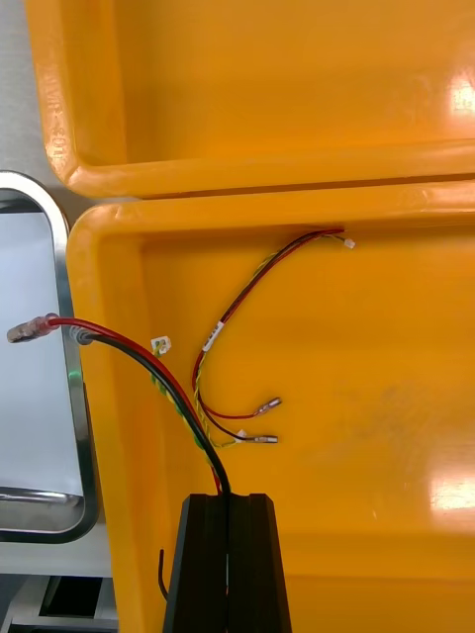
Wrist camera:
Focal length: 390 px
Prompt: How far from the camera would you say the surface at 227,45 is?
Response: The camera is 23.2cm from the surface at 227,45.

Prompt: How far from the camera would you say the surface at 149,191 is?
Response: The camera is 18.9cm from the surface at 149,191.

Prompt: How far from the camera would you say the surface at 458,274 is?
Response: The camera is 24.8cm from the surface at 458,274.

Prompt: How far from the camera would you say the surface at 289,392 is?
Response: The camera is 27.3cm from the surface at 289,392.

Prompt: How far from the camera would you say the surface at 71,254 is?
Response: The camera is 19.7cm from the surface at 71,254.

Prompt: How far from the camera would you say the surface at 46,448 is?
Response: The camera is 29.7cm from the surface at 46,448.

